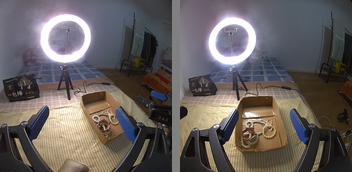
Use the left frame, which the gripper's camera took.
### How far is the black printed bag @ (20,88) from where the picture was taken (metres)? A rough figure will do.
About 0.37 metres.

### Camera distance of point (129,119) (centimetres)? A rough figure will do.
About 8 centimetres.

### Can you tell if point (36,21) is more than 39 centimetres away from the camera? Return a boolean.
True

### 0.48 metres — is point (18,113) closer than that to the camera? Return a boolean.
True

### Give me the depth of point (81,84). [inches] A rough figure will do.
About 25 inches.

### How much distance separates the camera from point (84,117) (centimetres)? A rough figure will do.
About 38 centimetres.

